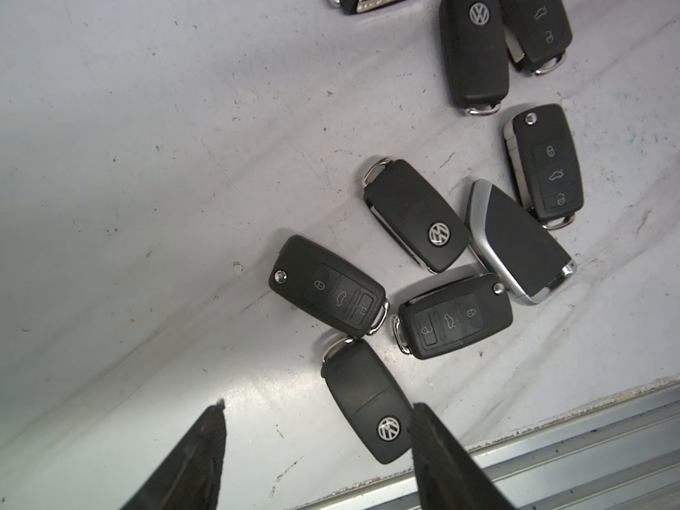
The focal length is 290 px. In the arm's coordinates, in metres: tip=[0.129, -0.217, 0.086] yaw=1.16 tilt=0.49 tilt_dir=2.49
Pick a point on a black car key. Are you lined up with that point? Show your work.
Black car key: at (313, 277)
Where the gripper would land: (289, 343)
Error right in the image ~ 0.011 m
Error up in the image ~ 0.037 m
Image right, in the arm's axes = (cos(yaw), sin(yaw)) = (cos(1.16), sin(1.16)) = (0.399, 0.917)
Image up, in the arm's axes = (-sin(yaw), cos(yaw)) = (-0.917, 0.399)
Move = error right * image right + error up * image up = 0.011 * (0.399, 0.917) + 0.037 * (-0.917, 0.399) = (-0.030, 0.025) m
New position = tip + move = (0.129, -0.217) + (-0.030, 0.025) = (0.099, -0.192) m
Distance to move = sqrt((-0.030)**2 + 0.025**2) = 0.039 m
Lined up (within 0.02 m)? 0.039 >= 0.02, so no
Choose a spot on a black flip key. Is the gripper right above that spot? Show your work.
Black flip key: at (536, 133)
Where the gripper would land: (289, 343)
Error right in the image ~ 0.139 m
Error up in the image ~ 0.113 m
Image right, in the arm's axes = (cos(yaw), sin(yaw)) = (cos(1.16), sin(1.16)) = (0.399, 0.917)
Image up, in the arm's axes = (-sin(yaw), cos(yaw)) = (-0.917, 0.399)
Move = error right * image right + error up * image up = 0.139 * (0.399, 0.917) + 0.113 * (-0.917, 0.399) = (-0.048, 0.173) m
New position = tip + move = (0.129, -0.217) + (-0.048, 0.173) = (0.081, -0.044) m
Distance to move = sqrt((-0.048)**2 + 0.173**2) = 0.180 m
Lined up (within 0.02 m)? 0.180 >= 0.02, so no
